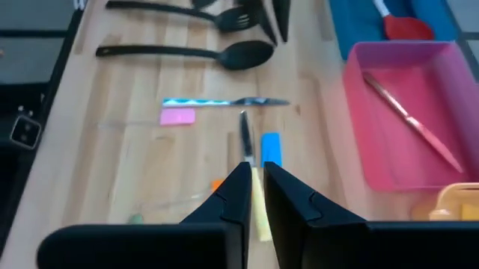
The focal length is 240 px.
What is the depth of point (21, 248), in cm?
34.2
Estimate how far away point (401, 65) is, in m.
0.465
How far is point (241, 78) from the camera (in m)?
0.464
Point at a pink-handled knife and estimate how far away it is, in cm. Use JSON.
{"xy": [428, 135], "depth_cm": 41.2}
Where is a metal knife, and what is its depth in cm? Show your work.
Pixel: (258, 193)
Endpoints: (241, 111), (265, 241)
Span in the image = √((265 - 241)² + (241 - 111)²) = 132 px
Physical span ≈ 21.3 cm
Depth = focal length × physical span / span in the image = 240 × 21.3 / 132 = 38.7 cm
